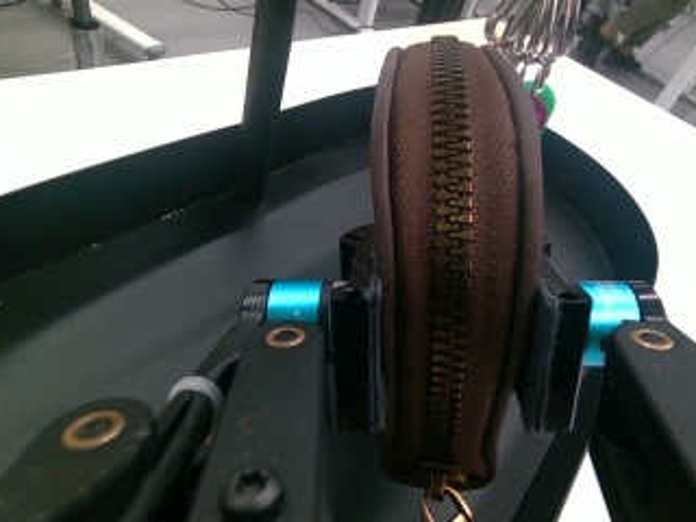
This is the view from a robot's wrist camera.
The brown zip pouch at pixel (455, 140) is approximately 2.8 cm in width.
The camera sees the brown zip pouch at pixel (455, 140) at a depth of 8.2 cm.
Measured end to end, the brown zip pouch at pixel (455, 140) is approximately 9.0 cm.
